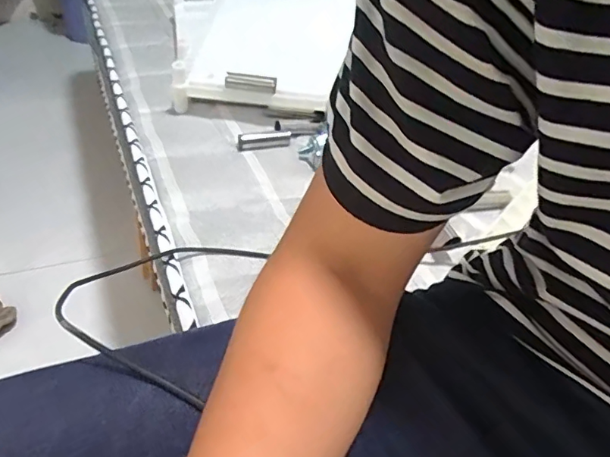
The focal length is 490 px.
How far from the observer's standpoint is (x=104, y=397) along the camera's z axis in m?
0.27

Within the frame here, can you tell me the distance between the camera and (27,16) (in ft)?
5.96

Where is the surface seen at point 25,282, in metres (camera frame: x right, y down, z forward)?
(-0.573, 0.109, 0.925)

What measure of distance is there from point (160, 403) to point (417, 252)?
0.569 ft

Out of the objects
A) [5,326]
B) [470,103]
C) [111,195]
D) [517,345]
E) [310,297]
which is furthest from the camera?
[111,195]

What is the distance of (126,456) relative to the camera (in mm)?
254

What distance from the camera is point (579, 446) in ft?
1.02

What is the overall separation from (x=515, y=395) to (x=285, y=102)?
49.0 cm

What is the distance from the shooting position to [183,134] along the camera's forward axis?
68.7 centimetres

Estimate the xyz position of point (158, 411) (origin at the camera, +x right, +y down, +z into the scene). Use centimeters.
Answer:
(-8.6, 10.7, 27.0)

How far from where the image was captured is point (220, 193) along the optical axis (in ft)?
2.00

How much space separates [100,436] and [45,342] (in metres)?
0.78

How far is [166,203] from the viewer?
0.57m

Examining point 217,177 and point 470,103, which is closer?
point 470,103

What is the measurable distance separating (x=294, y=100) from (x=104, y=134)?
0.63m

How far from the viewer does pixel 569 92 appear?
0.673 feet

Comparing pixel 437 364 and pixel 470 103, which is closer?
pixel 470 103

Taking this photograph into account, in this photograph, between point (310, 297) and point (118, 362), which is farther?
point (118, 362)

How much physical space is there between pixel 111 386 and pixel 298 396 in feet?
0.40

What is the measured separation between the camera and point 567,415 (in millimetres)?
325

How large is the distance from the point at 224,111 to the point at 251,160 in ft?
0.38

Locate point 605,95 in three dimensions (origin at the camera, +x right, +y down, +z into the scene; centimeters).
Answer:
(10.9, -4.8, 20.2)

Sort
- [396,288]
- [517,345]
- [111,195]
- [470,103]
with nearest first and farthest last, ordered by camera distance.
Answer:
[470,103]
[396,288]
[517,345]
[111,195]
